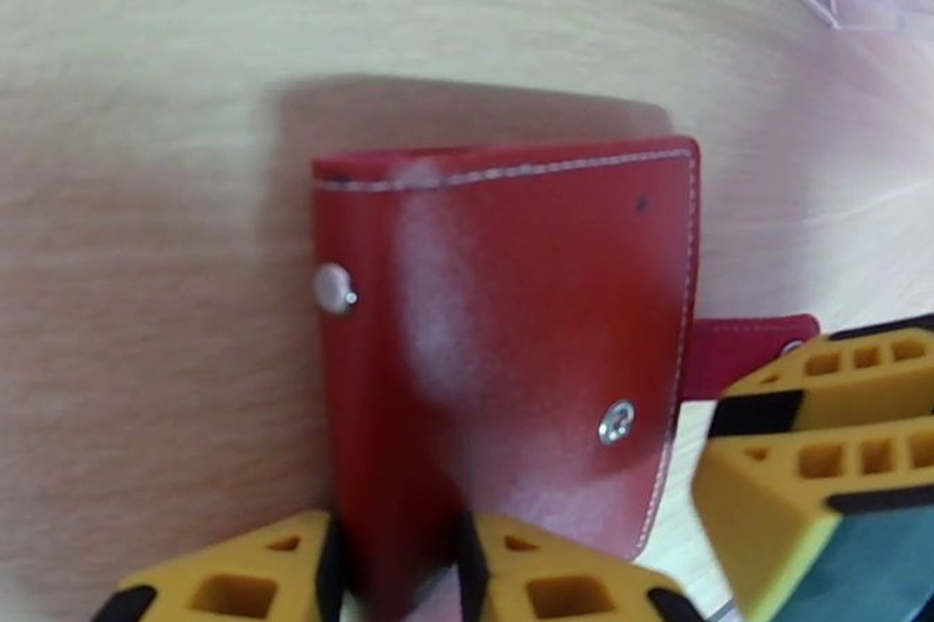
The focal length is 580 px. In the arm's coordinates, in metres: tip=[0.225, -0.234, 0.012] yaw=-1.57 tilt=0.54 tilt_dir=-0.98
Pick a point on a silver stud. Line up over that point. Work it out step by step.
Silver stud: pixel (331, 283)
Spot straight below the gripper: (405, 530)
Offset right in the picture ≈ -0.013 m
Offset up in the picture ≈ 0.046 m
Picture right, in the arm's axes = (cos(yaw), sin(yaw)) = (cos(-1.57), sin(-1.57)) = (0.001, -1.000)
Picture up, in the arm's axes = (-sin(yaw), cos(yaw)) = (1.000, 0.001)
Move = offset right · picture right + offset up · picture up = -0.013 · (0.001, -1.000) + 0.046 · (1.000, 0.001) = (0.046, 0.013) m
Target = tip + move = (0.225, -0.234) + (0.046, 0.013) = (0.271, -0.221) m
Length of the move = √(0.046² + 0.013²) = 0.048 m
Lined up before moving (within 0.02 m)? 0.048 ≥ 0.02, so no
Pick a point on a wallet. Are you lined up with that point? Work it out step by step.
Wallet: pixel (516, 348)
Spot straight below the gripper: (405, 530)
Offset right in the picture ≈ 0.015 m
Offset up in the picture ≈ 0.034 m
Picture right, in the arm's axes = (cos(yaw), sin(yaw)) = (cos(-1.57), sin(-1.57)) = (0.001, -1.000)
Picture up, in the arm's axes = (-sin(yaw), cos(yaw)) = (1.000, 0.001)
Move = offset right · picture right + offset up · picture up = 0.015 · (0.001, -1.000) + 0.034 · (1.000, 0.001) = (0.034, -0.015) m
Target = tip + move = (0.225, -0.234) + (0.034, -0.015) = (0.259, -0.249) m
Length of the move = √(0.034² + (-0.015)²) = 0.037 m
Lined up (within 0.02 m)? 0.037 ≥ 0.02, so no
